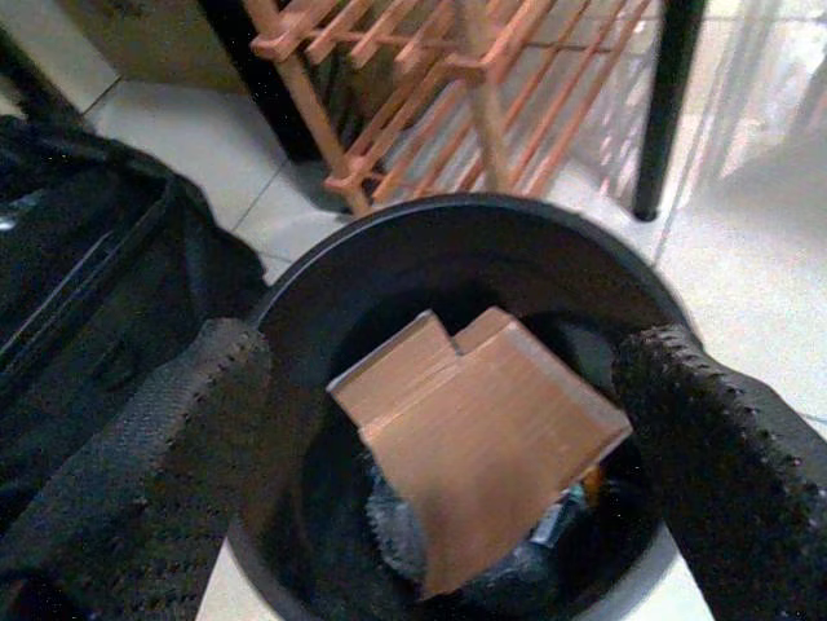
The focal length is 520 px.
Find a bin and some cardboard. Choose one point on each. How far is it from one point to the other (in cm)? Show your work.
Bin: at (452, 214), depth ≈ 31.7 cm
Cardboard: at (499, 435), depth ≈ 36.2 cm
Offset across the image ≈ 15.0 cm
Depth offset = 36.2 − 31.7 = 4.5 cm
Distance = √(offset across the image² + depth offset²) = √(15.0² + 4.5²) = 15.7 cm
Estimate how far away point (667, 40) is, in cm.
39.9
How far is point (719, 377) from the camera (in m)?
0.075
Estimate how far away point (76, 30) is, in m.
0.953
